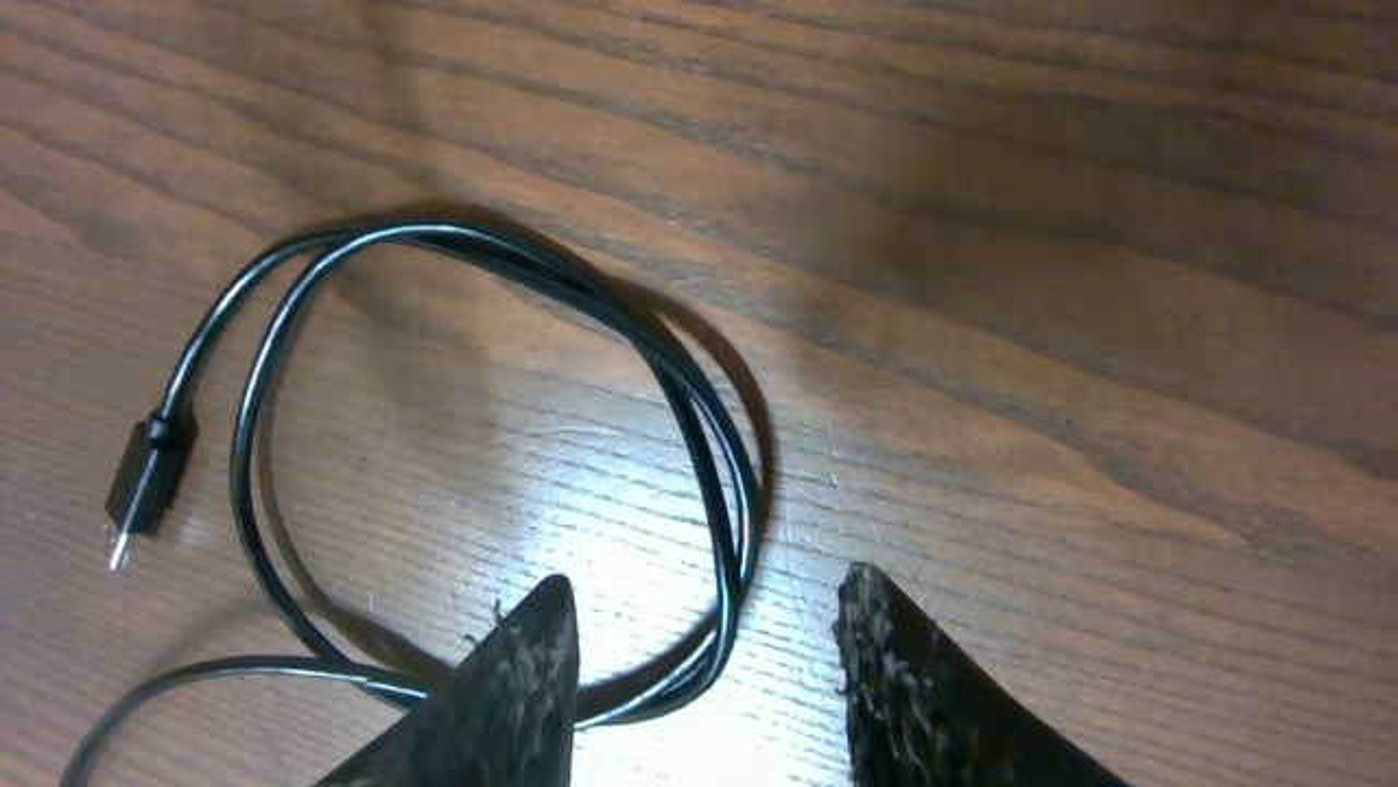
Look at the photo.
Question: how wide would u say the black plug at 162,438 is
Report lengths in inches. Leave out the unit.
Answer: 0.6

Question: Depth to the black plug at 162,438, please. Report lengths in inches. Leave out the unit.
Answer: 7.3

